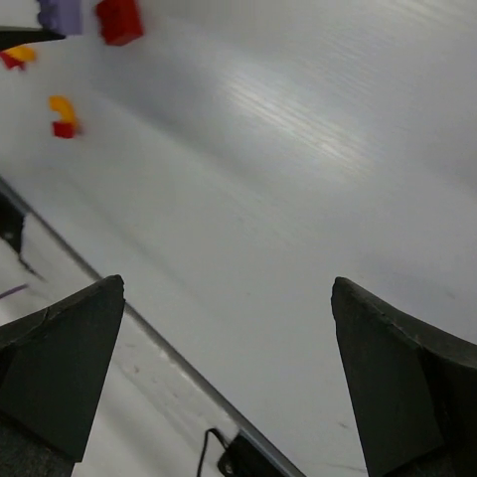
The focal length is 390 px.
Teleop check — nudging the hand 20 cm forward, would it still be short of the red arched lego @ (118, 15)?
yes

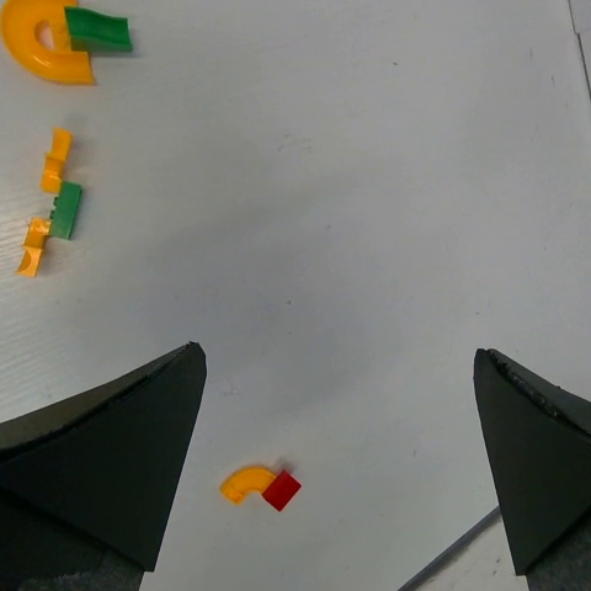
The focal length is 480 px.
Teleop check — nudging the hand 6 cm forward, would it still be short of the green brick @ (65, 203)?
yes

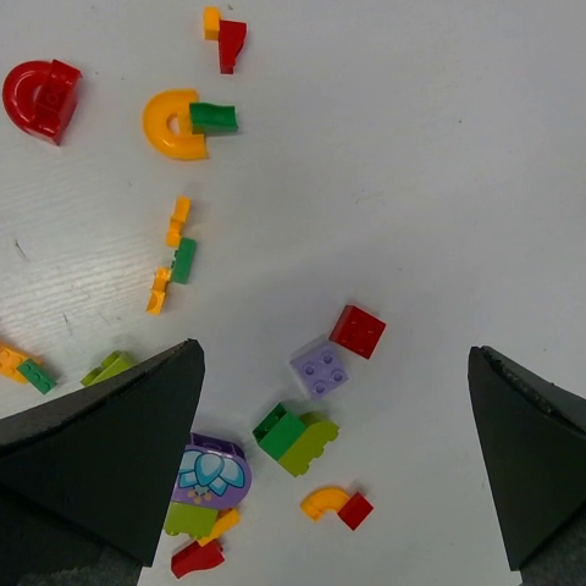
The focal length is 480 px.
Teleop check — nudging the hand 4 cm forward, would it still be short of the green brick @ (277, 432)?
yes

